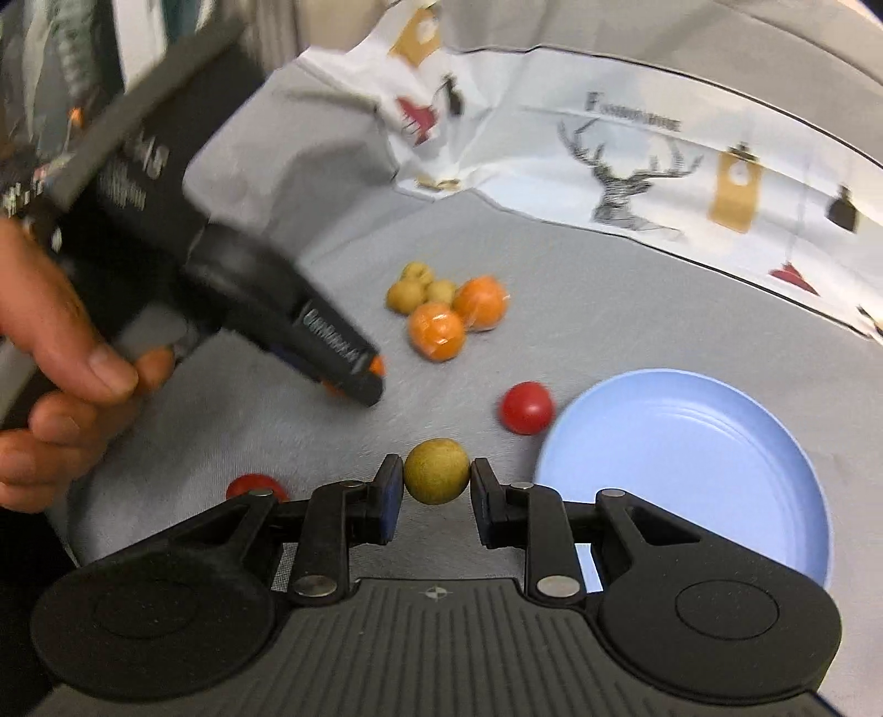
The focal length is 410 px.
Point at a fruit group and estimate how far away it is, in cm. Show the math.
Location: (436, 332)
Endpoints: (412, 312), (460, 350)
Apparent span = sqrt((460 - 412)^2 + (350 - 312)^2) = 61 px
Physical span ≈ 4.2 cm
Distance = focal length * physical span / apparent span = 410 * 4.2 / 61 = 28.2 cm
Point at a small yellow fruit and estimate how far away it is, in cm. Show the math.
Location: (406, 294)
Endpoints: (390, 308), (420, 283)
Apparent span = sqrt((420 - 390)^2 + (308 - 283)^2) = 39 px
Physical span ≈ 3.0 cm
Distance = focal length * physical span / apparent span = 410 * 3.0 / 39 = 31.5 cm
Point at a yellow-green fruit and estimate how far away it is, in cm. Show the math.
Location: (436, 466)
Endpoints: (436, 438), (436, 504)
Apparent span = 504 - 438 = 66 px
Physical span ≈ 2.3 cm
Distance = focal length * physical span / apparent span = 410 * 2.3 / 66 = 14.3 cm
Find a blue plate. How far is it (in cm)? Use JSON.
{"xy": [685, 442], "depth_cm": 22.7}
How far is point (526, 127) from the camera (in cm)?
48.6
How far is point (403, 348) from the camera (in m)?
0.30
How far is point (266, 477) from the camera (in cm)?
21.2
